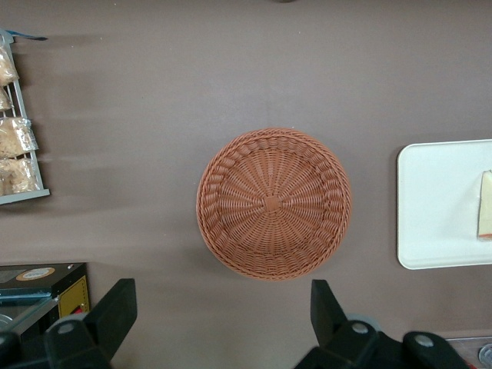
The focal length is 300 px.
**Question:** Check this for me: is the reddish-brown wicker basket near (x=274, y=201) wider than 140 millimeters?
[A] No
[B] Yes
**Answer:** B

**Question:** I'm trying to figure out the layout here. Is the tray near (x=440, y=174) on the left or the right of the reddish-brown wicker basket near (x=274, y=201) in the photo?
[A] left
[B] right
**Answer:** B

